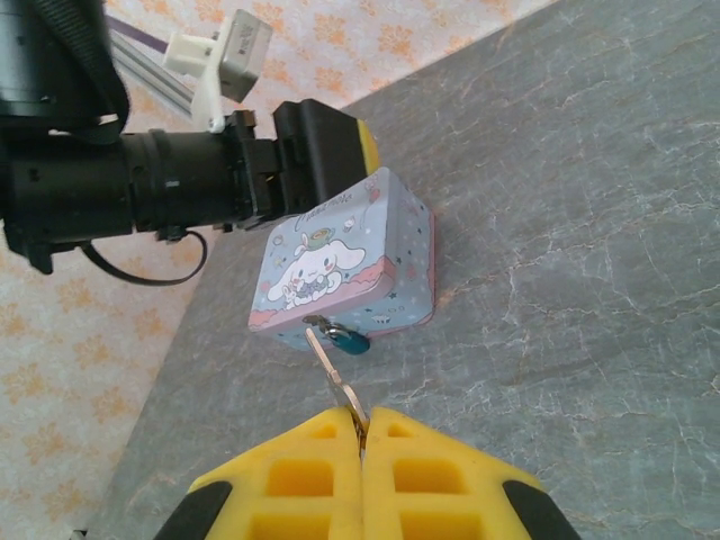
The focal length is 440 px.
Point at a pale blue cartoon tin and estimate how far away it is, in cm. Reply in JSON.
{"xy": [351, 261], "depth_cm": 36.7}
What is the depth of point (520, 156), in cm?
39.6
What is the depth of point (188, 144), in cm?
24.5
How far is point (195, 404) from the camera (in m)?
0.590
